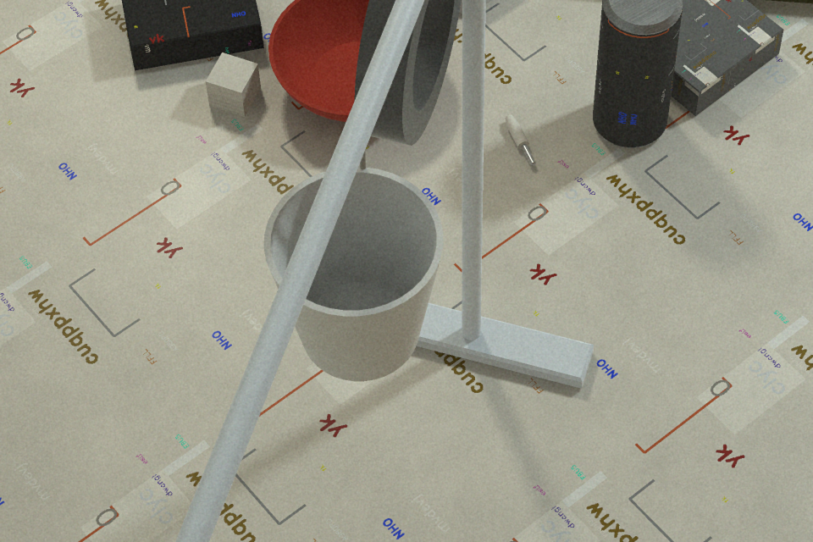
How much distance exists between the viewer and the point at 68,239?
1.494 metres

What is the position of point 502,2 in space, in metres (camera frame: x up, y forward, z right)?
(0.199, 1.601, 0.071)

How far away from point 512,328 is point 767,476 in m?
0.192

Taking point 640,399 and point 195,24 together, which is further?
point 195,24

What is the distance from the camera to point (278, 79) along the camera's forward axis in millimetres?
1515

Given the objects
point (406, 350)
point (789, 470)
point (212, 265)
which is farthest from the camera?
point (212, 265)

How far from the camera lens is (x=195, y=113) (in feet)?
5.087

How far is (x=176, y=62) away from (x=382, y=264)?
592mm

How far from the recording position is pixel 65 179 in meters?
1.522

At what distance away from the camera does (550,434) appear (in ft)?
4.600

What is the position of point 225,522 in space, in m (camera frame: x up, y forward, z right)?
(-0.160, 1.372, -0.115)

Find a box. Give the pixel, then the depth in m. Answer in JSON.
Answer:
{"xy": [720, 49], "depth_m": 1.536}

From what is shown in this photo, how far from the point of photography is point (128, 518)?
1.376 metres

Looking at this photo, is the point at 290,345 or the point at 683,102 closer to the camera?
the point at 290,345

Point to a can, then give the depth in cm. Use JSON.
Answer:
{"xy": [635, 69], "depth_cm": 144.7}

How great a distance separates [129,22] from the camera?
1.561 m

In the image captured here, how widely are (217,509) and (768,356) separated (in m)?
0.662

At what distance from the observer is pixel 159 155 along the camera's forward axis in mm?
1531

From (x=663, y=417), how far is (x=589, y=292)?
0.106 m
